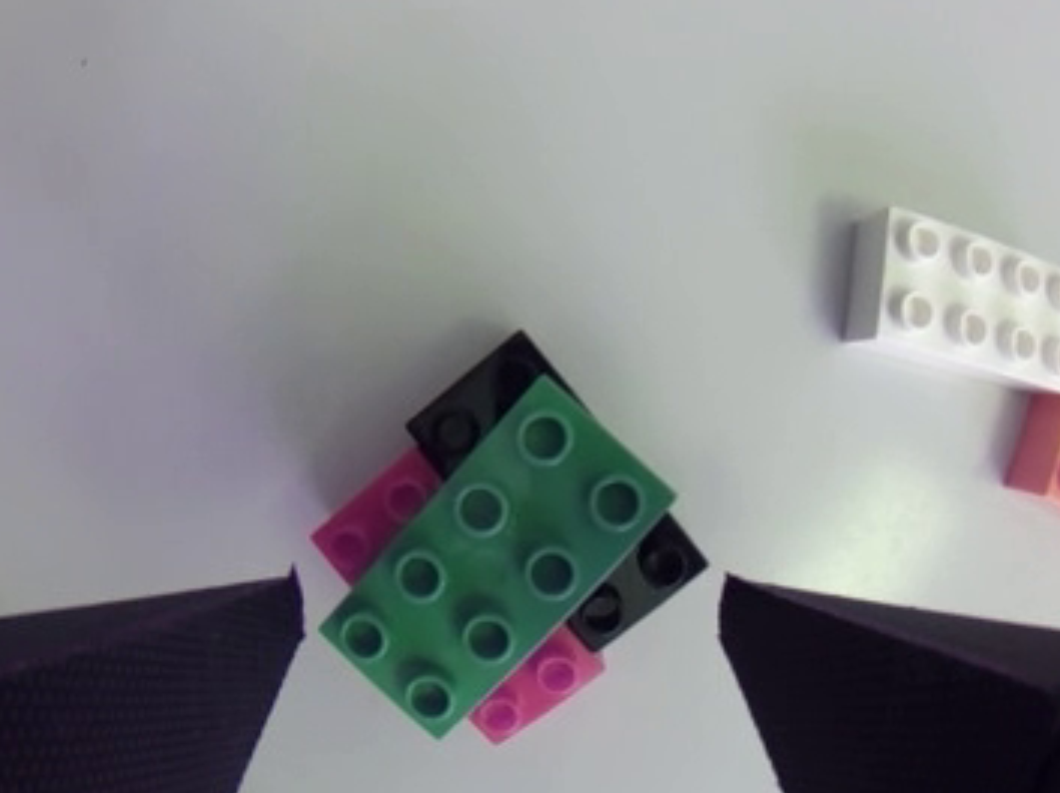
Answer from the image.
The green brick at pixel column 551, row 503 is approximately 3.0 cm in width.
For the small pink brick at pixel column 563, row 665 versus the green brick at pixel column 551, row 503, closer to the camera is the green brick.
